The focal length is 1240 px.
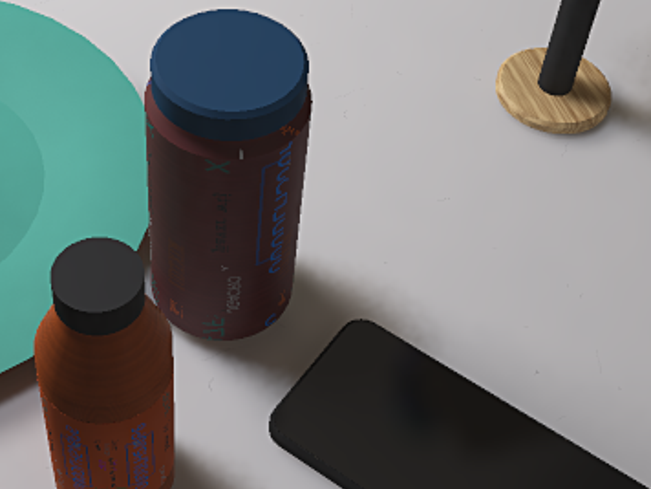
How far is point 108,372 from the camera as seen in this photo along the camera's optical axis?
40.7 centimetres

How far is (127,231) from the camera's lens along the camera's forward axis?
1.820ft

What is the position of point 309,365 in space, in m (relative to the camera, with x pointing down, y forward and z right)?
(0.052, 0.536, -0.007)

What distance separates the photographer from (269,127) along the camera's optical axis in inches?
17.30

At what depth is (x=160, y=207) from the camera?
0.482 m

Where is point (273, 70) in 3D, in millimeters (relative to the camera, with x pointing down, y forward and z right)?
(-62, 444, -19)

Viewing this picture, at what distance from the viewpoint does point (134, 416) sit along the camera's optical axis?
425 millimetres

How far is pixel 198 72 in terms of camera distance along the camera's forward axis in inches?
17.33

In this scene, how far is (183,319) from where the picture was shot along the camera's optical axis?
0.527 meters

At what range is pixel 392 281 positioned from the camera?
1.862ft

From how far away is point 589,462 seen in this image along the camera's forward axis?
509 mm
